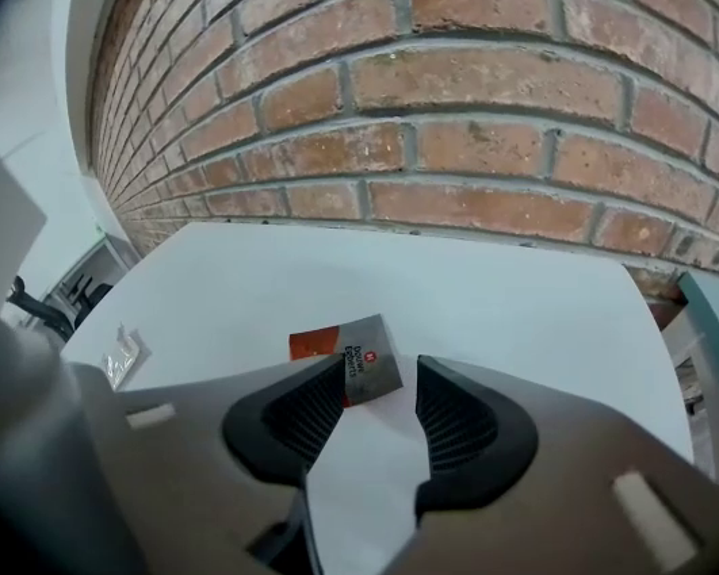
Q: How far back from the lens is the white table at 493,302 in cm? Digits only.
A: 13.7
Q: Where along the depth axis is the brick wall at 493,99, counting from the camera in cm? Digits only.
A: 9.1
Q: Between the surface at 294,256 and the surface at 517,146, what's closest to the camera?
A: surface at 517,146
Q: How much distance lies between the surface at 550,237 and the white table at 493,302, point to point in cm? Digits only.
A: 9.8
